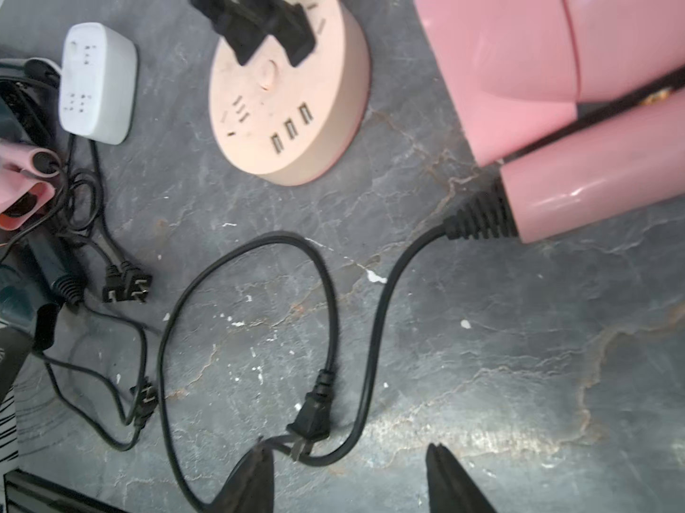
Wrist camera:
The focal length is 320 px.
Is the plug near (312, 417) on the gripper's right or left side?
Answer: left
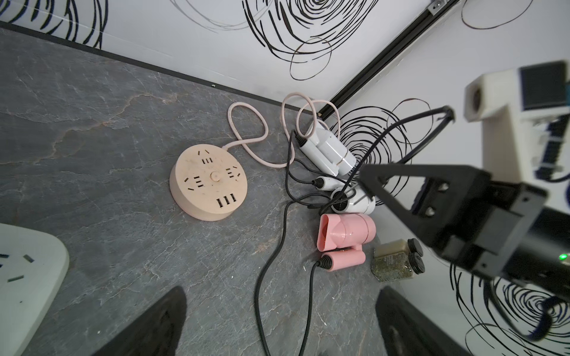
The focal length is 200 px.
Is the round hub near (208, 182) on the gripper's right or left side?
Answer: left
